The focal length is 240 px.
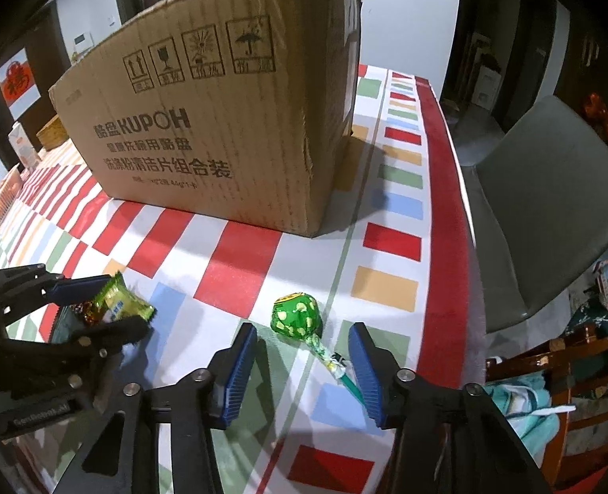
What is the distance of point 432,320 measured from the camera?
12.8 cm

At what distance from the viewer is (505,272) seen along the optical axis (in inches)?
16.18

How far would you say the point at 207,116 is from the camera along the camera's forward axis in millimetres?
95

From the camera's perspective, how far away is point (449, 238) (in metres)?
0.160

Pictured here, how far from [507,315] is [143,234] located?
59.3cm

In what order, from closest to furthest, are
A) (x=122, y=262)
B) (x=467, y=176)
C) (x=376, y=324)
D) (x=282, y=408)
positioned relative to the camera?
(x=282, y=408) → (x=376, y=324) → (x=122, y=262) → (x=467, y=176)

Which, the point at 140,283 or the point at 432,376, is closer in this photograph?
the point at 432,376

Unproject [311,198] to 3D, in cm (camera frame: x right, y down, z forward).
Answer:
(0.4, -2.6, 13.0)

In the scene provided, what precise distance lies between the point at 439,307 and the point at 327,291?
7.2cm

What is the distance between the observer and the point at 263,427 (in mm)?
100

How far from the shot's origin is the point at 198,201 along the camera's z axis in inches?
6.34

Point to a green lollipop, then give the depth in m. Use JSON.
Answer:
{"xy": [297, 315], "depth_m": 0.113}

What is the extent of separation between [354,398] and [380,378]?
0.046 metres

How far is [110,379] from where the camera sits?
0.108m

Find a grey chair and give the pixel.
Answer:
(537,196)

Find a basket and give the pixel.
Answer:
(53, 136)

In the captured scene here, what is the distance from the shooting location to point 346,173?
0.199 metres

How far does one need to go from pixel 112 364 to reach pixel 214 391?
11.5 centimetres

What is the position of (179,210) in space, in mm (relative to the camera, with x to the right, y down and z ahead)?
(-104, -31, 184)

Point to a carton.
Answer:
(22,144)

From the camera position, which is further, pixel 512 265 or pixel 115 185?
pixel 512 265
